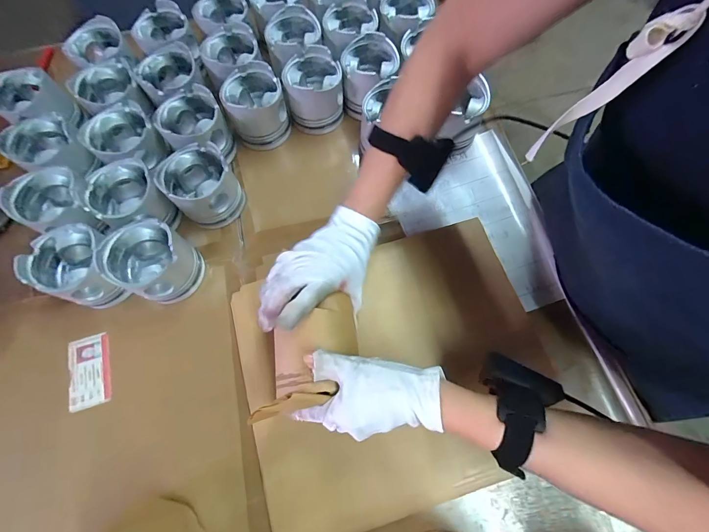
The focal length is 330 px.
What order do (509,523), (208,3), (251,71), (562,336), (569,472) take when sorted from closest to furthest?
1. (569,472)
2. (509,523)
3. (562,336)
4. (251,71)
5. (208,3)

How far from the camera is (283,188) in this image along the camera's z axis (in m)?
0.670

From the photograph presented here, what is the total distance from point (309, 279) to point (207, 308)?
0.210 m

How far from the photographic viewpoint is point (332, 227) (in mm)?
413

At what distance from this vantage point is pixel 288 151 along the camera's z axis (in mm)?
645

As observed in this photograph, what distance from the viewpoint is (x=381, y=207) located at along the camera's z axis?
1.364 ft

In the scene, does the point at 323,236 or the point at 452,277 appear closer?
the point at 323,236

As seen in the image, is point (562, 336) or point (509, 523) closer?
point (509, 523)

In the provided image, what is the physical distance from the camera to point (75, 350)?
448 mm

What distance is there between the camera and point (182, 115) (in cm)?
52.6

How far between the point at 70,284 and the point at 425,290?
1.493 ft

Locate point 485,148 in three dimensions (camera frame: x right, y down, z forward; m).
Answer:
(0.219, -0.197, 0.551)

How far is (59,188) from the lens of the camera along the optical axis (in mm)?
480

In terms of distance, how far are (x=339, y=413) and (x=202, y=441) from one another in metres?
0.229

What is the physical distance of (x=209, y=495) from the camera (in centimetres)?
39.1

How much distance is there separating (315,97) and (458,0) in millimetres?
252

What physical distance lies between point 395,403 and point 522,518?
238mm

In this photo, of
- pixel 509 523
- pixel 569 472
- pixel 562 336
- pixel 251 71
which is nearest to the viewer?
pixel 569 472

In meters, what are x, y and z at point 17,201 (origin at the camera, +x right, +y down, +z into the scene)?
(-0.474, -0.091, 0.466)

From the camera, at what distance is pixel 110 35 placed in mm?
583

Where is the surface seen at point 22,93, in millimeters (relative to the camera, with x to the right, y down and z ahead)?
(-549, -284, 546)

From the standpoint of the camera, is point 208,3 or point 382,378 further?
point 208,3

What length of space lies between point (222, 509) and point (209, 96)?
55.5cm
